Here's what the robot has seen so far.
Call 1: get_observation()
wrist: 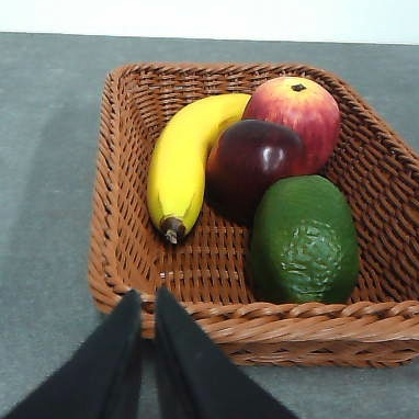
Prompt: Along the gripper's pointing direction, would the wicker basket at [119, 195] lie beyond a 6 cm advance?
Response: yes

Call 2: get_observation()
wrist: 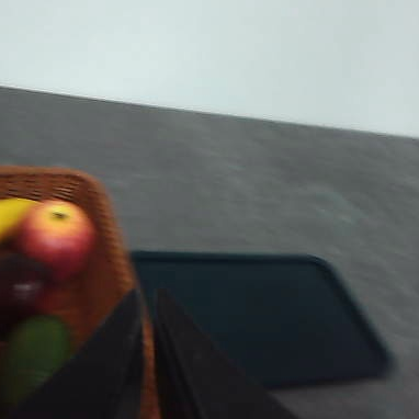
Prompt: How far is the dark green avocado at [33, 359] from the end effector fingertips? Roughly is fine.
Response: about 25 cm

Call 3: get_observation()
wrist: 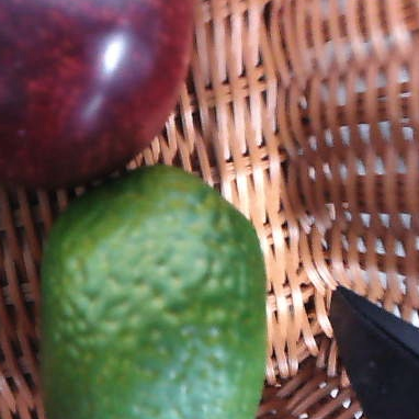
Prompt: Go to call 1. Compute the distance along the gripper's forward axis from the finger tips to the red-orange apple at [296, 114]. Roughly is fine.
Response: about 23 cm

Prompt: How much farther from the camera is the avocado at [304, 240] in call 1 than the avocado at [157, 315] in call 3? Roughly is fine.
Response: 15 cm

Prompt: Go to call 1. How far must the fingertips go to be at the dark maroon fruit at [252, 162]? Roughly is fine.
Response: about 20 cm

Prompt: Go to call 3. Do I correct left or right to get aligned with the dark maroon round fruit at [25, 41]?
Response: left

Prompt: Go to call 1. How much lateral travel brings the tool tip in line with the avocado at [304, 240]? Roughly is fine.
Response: right 8 cm

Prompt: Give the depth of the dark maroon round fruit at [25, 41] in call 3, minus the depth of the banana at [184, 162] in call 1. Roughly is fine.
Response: -24 cm

